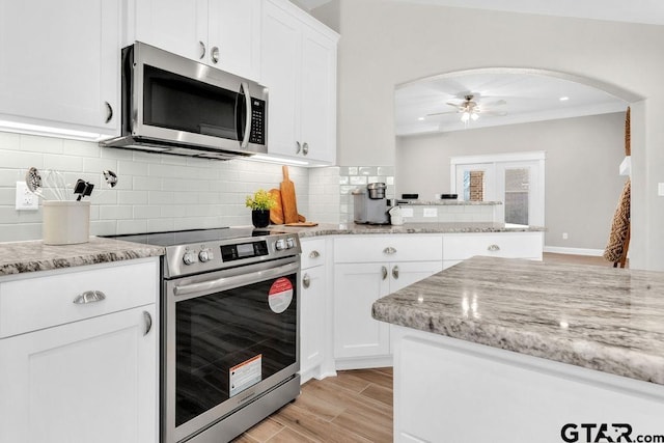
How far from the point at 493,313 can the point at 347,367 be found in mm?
2034

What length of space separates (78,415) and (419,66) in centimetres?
320

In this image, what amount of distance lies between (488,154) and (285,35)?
6.75 meters

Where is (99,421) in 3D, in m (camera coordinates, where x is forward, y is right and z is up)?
(1.28, -0.79, -0.68)

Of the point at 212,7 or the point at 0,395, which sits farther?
the point at 212,7

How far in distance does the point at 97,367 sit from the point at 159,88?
1.19 meters

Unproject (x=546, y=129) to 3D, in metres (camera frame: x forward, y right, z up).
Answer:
(7.54, 4.26, 1.84)

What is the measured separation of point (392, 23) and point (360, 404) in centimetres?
288

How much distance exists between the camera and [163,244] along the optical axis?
4.98ft

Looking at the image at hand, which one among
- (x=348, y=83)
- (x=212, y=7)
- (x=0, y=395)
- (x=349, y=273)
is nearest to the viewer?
(x=0, y=395)

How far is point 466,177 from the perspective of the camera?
856 cm

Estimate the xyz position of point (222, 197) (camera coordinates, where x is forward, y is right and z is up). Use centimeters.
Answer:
(247, -71, 16)

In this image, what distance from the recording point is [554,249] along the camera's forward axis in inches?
298

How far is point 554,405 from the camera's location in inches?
22.9

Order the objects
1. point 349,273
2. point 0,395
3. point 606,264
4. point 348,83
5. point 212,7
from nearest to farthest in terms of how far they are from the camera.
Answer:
1. point 0,395
2. point 212,7
3. point 349,273
4. point 348,83
5. point 606,264

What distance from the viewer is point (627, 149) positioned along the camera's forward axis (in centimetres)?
420

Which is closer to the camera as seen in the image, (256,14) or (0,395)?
(0,395)

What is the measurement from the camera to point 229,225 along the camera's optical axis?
99.7 inches

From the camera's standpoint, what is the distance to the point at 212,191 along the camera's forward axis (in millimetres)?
2406

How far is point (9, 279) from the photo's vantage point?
42.3 inches

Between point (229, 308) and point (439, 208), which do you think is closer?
point (229, 308)

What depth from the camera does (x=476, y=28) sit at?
3262 mm

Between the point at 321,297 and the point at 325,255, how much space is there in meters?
0.26
